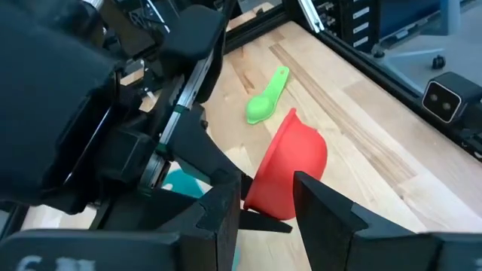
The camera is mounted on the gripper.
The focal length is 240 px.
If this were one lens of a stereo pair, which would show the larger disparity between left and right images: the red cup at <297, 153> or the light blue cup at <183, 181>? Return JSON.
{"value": "the red cup"}
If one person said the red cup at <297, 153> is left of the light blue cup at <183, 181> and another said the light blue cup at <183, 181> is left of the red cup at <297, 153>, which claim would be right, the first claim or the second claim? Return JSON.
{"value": "the second claim"}
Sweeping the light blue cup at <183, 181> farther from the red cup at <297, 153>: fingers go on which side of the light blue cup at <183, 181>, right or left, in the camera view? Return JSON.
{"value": "right"}
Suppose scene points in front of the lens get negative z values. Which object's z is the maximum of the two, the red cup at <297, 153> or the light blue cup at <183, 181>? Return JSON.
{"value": "the red cup"}
